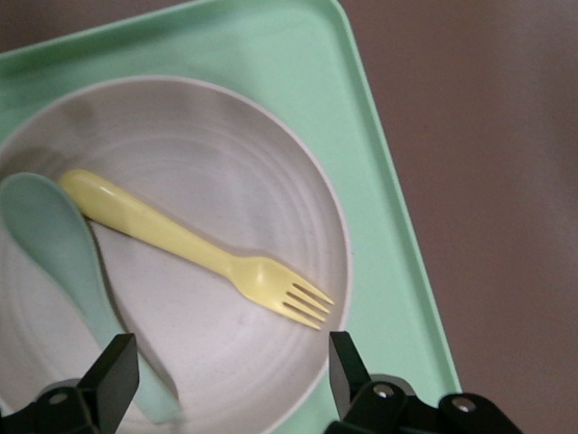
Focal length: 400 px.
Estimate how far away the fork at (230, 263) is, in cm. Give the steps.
Physical span ~ 15.7 cm
Edges: (61, 179), (327, 312)
Apparent span = sqrt((327 - 61)**2 + (312 - 179)**2) = 297 px
Depth = focal length * physical span / apparent span = 400 * 15.7 / 297 = 21.1 cm
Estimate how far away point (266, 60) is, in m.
0.23
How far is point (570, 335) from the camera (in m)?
0.25
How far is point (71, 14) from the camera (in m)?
0.23
